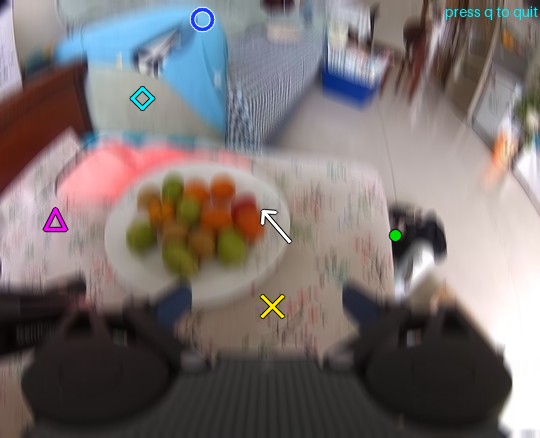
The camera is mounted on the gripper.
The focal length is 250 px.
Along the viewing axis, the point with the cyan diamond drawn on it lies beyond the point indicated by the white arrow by 8.6cm.
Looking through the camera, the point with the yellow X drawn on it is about 22.1cm away.
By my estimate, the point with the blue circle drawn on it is 26.5cm from the camera.
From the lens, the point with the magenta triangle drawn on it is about 26.1cm away.
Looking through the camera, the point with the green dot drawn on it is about 63.7cm away.
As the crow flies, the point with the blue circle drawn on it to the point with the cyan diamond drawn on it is 18.1cm.
